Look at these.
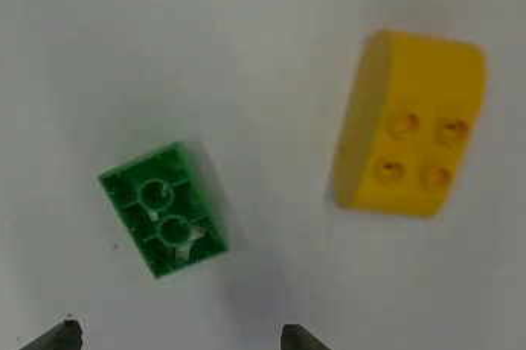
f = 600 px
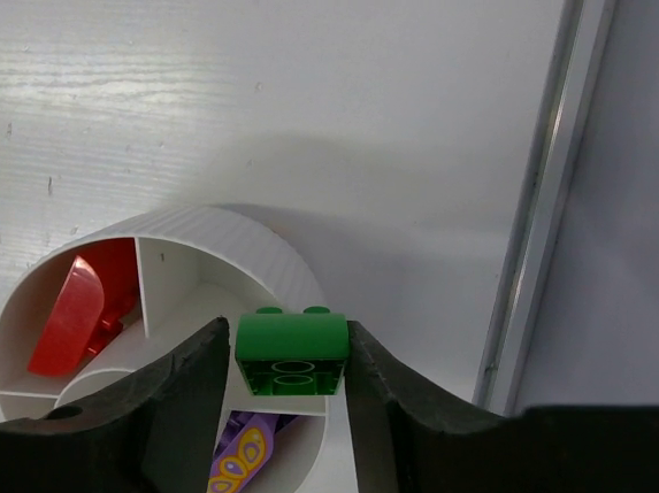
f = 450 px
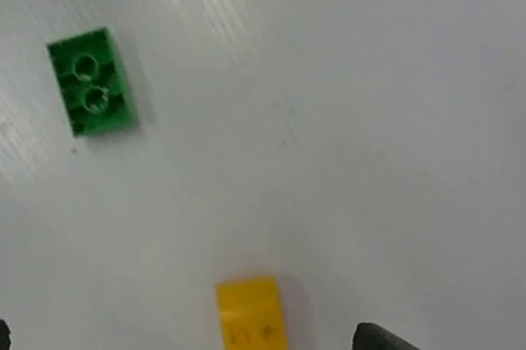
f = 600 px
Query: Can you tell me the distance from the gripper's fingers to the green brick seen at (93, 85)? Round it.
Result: 19 centimeters
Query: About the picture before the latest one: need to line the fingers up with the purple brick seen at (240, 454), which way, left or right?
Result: left
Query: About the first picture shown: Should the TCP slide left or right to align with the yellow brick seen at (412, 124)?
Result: right
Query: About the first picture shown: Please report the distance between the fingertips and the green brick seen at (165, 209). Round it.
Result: 8 centimeters
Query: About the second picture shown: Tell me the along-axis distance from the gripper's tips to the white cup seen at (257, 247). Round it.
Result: 5 centimeters
